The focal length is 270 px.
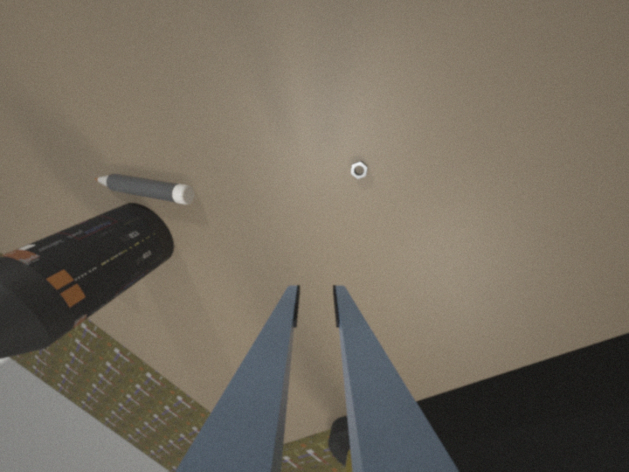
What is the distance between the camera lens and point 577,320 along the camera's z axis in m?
0.18

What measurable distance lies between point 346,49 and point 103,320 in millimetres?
441

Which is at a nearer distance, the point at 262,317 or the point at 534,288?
the point at 534,288

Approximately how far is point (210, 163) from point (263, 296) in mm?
130

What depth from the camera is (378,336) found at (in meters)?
0.24

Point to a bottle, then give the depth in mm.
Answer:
(76, 274), 186 mm

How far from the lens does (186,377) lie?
1.260 ft

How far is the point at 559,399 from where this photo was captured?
356 millimetres

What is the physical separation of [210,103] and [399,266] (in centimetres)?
17.8

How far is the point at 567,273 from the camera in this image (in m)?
0.17

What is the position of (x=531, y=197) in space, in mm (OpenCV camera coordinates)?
(126, -22, 159)

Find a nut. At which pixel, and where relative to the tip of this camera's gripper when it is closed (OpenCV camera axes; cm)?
(356,174), offset (2.7, -6.6, 4.5)

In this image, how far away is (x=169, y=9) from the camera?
6.61 inches

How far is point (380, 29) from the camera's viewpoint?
14.3 cm

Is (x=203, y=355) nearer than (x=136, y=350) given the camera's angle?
Yes

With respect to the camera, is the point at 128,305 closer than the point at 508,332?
No

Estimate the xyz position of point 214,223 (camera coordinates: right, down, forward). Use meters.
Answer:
(-0.087, -0.011, 0.238)

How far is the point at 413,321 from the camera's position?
0.738ft

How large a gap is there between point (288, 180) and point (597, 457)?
1.437 ft

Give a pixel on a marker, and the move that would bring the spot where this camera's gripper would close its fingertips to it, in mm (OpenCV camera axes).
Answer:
(148,188), offset (-135, -64, 87)
